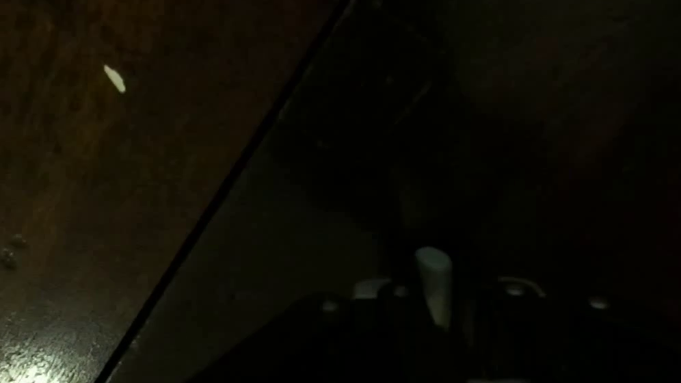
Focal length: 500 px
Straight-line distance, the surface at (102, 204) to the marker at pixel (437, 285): 11 centimeters.
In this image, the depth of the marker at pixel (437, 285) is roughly 15 centimeters.
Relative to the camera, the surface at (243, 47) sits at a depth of 14 centimeters.
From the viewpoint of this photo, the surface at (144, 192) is 17 centimeters away.
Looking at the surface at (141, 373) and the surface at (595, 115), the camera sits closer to the surface at (595, 115).
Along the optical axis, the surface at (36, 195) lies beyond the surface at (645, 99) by 2 centimeters.
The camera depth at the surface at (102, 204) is 17 centimeters.
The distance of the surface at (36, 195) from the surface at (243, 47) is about 9 centimeters.
